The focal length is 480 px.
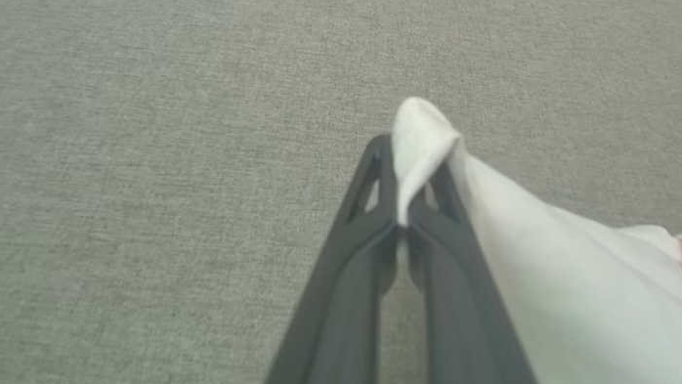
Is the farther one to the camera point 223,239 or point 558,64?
point 558,64

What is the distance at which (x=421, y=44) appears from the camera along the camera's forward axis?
23.8 centimetres

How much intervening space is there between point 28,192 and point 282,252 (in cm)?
9.1

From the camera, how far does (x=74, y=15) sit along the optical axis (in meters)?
0.238

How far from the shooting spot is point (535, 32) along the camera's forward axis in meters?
0.252

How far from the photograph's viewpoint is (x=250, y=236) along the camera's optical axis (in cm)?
17.5

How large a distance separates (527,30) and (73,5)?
237 millimetres

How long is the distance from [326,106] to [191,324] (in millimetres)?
98

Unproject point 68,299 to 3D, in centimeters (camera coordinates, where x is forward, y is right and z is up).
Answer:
(16.3, -8.2, -3.2)

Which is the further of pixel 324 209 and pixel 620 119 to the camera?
pixel 620 119

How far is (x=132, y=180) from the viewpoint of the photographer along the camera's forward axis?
7.31 inches

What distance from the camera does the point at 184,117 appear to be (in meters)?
0.202

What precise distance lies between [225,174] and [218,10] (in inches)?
4.16

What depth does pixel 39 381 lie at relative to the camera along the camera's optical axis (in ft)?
0.501

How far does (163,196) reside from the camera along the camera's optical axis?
0.598 ft

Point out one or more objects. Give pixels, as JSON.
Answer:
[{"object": "white cloth", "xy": [422, 141]}]

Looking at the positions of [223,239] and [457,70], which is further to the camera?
[457,70]

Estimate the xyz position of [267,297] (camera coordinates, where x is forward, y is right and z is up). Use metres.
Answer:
(0.164, -0.023, -0.033)
